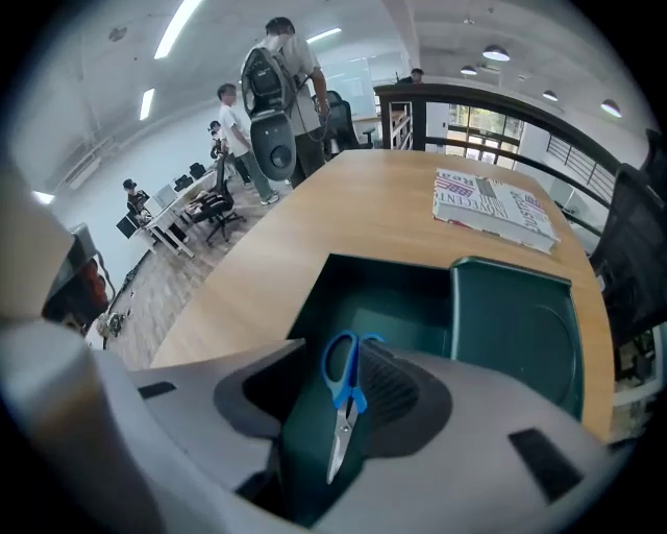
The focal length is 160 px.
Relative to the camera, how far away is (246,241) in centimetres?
32.4

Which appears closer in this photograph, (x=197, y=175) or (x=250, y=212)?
(x=250, y=212)

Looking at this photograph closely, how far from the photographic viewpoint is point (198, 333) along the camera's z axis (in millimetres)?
202

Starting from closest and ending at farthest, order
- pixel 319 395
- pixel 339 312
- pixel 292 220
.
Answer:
pixel 319 395
pixel 339 312
pixel 292 220

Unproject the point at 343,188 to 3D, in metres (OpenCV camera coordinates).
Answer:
(0.029, -0.191, 0.375)

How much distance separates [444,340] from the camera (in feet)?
0.431

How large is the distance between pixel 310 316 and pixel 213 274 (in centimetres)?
26.4

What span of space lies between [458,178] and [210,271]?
83.20 inches

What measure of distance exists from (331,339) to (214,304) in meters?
0.219

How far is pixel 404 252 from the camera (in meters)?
0.217

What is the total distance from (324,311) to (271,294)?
0.312ft

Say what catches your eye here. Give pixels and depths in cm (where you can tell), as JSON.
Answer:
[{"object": "printed booklet", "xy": [492, 210]}, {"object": "dark green box", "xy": [391, 297], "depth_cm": 17.4}]

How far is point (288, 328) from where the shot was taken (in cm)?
18.5

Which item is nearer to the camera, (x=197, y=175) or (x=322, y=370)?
(x=322, y=370)

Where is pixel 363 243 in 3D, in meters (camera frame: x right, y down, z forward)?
(0.049, -0.032, 0.245)

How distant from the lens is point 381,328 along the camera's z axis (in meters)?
0.157

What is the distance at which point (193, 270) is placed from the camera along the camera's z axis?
164.8 cm

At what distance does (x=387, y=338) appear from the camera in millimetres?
150
